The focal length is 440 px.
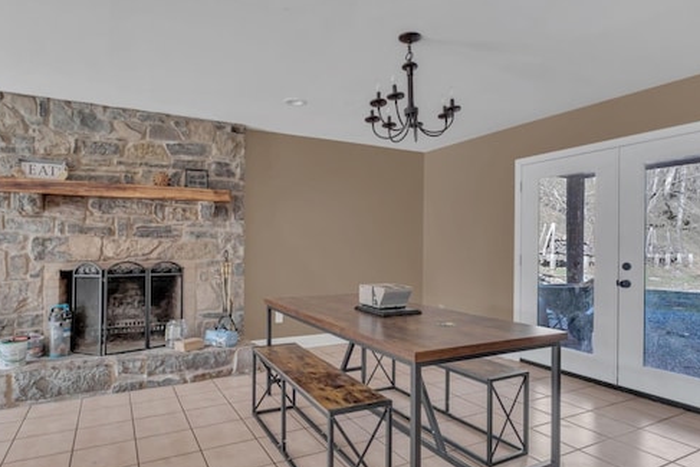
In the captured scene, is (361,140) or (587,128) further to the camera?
(361,140)

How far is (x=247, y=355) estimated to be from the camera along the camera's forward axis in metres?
3.86

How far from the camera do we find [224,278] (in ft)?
13.6

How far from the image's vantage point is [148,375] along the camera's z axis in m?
3.42

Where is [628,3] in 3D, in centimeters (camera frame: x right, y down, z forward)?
(137, -113, 227)

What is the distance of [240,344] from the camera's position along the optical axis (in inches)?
155

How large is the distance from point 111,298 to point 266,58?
2.49m

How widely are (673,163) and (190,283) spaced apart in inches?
159

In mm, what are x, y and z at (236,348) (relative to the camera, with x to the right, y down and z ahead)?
(-1019, 1029, 3814)

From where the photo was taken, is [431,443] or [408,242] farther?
[408,242]

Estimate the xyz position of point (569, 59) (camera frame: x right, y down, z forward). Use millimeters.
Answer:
(1406, -1115, 2914)

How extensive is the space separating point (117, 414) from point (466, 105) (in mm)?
3609

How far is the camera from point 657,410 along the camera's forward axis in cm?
321

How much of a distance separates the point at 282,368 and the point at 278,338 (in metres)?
2.22

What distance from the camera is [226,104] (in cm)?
369

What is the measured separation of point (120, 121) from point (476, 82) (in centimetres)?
299

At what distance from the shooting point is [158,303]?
12.9 feet

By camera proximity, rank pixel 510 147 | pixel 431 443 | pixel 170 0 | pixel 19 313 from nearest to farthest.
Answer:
pixel 170 0 → pixel 431 443 → pixel 19 313 → pixel 510 147

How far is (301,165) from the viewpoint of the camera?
15.6 ft

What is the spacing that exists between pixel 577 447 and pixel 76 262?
3897 mm

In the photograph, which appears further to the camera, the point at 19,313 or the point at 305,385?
the point at 19,313

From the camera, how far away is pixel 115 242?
368 centimetres

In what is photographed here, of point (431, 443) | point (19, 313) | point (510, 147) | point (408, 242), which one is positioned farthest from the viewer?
point (408, 242)
